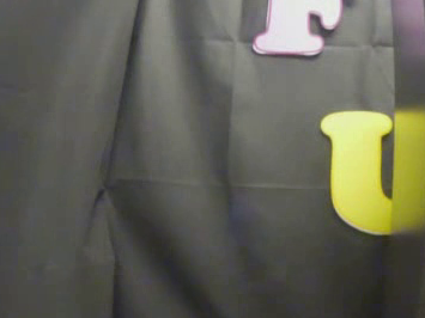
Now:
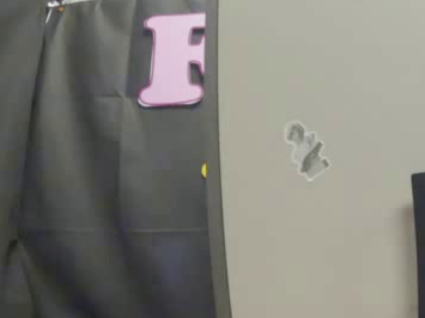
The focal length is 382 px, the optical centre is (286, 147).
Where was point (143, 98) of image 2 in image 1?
[257, 45]
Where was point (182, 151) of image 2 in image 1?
[299, 102]
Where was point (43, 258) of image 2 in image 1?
[133, 212]
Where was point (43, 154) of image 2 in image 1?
[142, 98]
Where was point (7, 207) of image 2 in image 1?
[97, 153]
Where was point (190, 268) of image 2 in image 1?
[302, 230]
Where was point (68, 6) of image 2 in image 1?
out of view
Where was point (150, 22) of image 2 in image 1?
out of view
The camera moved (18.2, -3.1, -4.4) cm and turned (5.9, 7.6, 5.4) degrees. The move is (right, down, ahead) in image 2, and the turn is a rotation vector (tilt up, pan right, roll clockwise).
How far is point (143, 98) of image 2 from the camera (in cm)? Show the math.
Match in image 1: (257, 45)
Lens distortion: too large to triangulate
Depth: about 102.3 cm
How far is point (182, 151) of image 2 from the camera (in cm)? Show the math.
Match in image 1: (299, 102)
Lens distortion: too large to triangulate
Depth: about 97.1 cm
